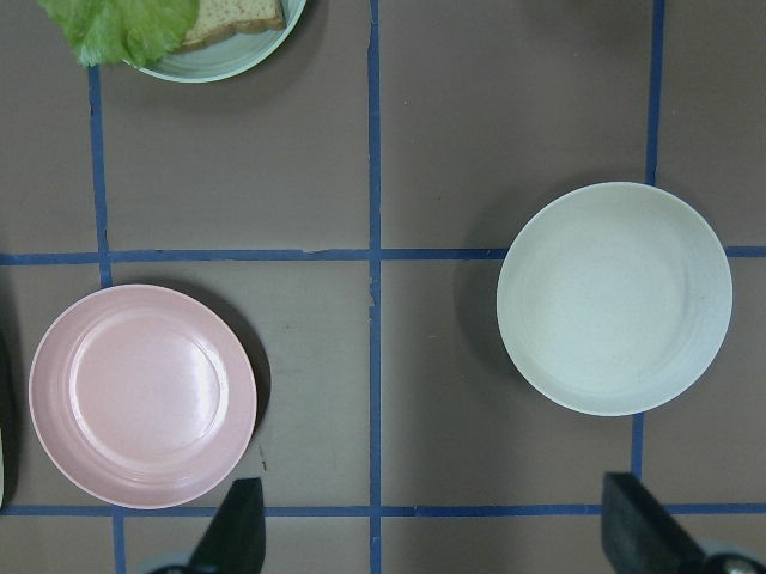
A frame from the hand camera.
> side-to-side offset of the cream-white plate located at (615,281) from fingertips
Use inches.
7.4 in to the right
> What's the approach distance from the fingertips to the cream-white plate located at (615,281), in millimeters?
340 mm
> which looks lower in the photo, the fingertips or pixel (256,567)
Pixel (256,567)
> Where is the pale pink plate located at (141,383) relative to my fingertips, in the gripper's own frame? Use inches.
9.4 in to the left, 2.7 in down, 13.5 in forward
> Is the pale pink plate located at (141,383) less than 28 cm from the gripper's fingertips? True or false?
False
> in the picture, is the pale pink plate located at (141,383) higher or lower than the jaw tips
Higher
